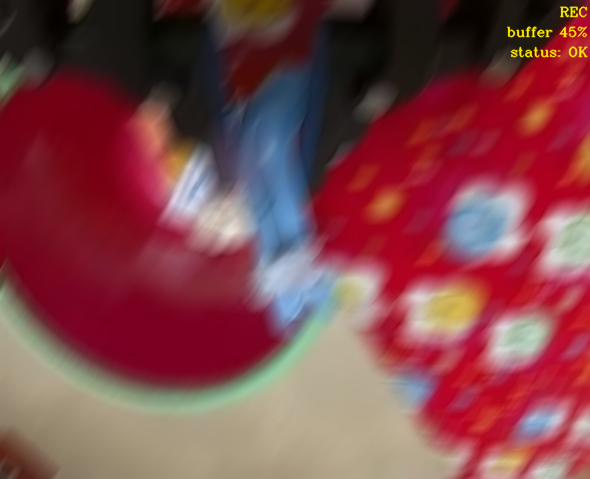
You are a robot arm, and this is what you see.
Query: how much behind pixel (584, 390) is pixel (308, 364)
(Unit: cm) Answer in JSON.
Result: {"estimate_cm": 76.1}
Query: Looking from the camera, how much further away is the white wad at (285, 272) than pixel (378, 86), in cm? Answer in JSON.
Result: {"estimate_cm": 4.7}
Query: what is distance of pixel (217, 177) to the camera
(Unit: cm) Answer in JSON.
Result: {"estimate_cm": 11.2}
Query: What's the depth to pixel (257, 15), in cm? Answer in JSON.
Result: {"estimate_cm": 13.9}
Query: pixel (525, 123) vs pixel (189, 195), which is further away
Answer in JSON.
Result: {"estimate": "pixel (189, 195)"}
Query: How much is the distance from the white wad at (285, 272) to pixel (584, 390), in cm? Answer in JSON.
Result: {"estimate_cm": 22.3}
